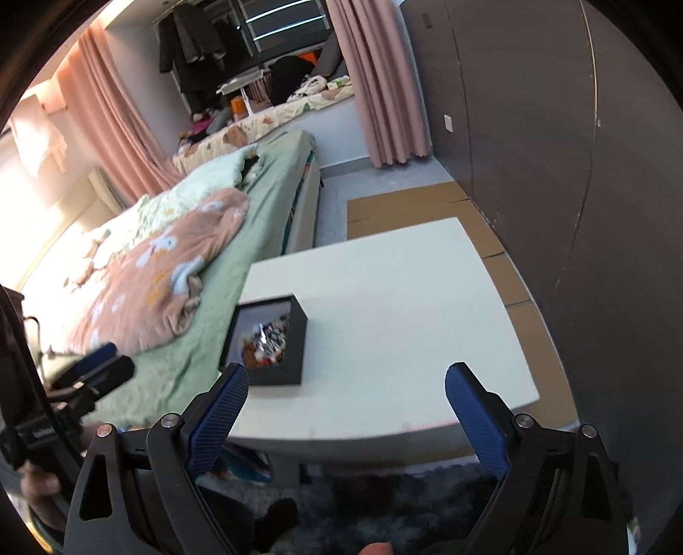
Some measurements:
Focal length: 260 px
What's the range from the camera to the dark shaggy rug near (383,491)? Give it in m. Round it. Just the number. 0.53
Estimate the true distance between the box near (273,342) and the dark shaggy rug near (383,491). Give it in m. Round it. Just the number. 0.51
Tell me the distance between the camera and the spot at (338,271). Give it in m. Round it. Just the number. 0.46
